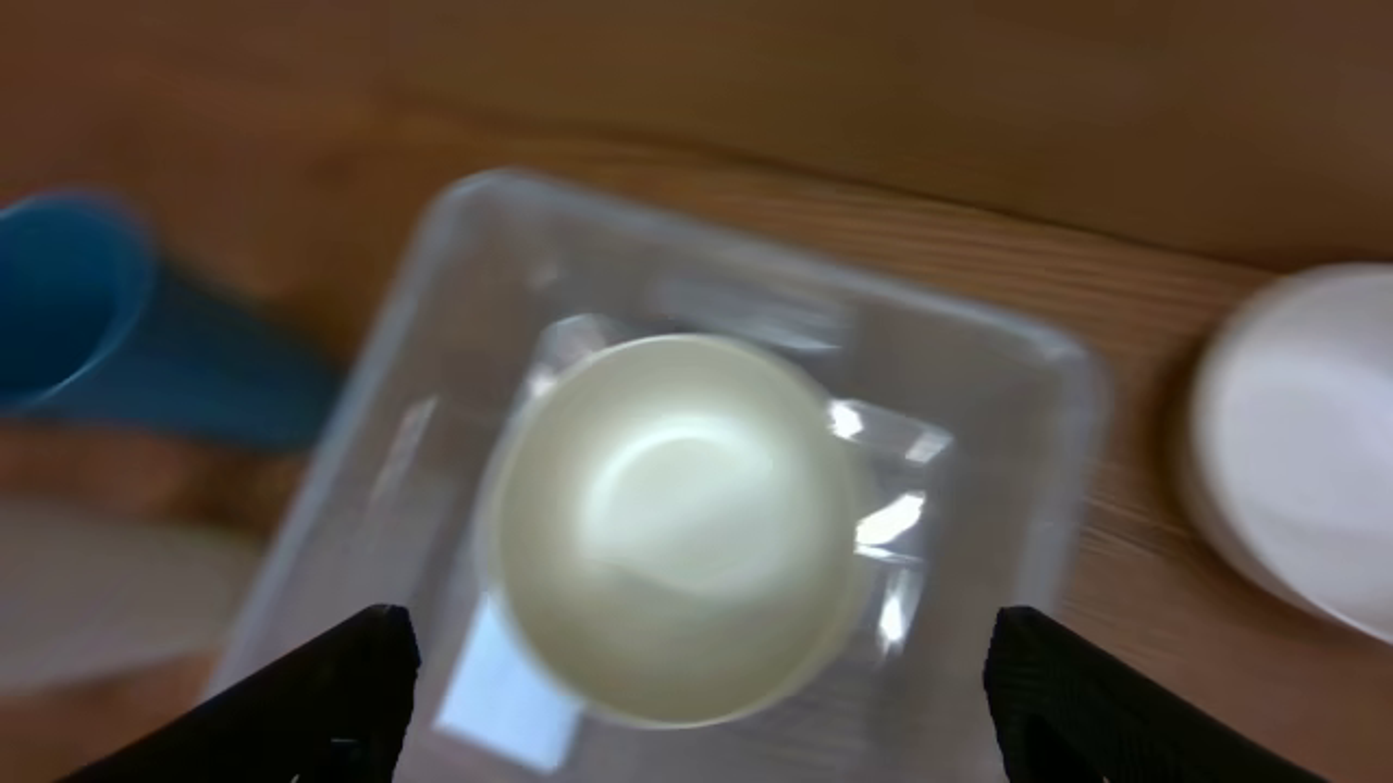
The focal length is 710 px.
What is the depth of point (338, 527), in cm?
28.5
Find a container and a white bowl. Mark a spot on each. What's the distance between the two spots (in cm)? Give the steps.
Container: pixel (553, 270), depth ≈ 35.1 cm
White bowl: pixel (675, 501), depth ≈ 34.9 cm
Offset across the image ≈ 12.9 cm
Depth offset = 35.1 − 34.9 = 0.2 cm
Distance = √(offset across the image² + depth offset²) = √(12.9² + 0.2²) = 12.9 cm
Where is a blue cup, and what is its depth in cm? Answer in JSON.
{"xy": [138, 351], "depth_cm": 27.3}
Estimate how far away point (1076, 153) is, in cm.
35.1
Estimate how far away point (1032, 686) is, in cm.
8.2
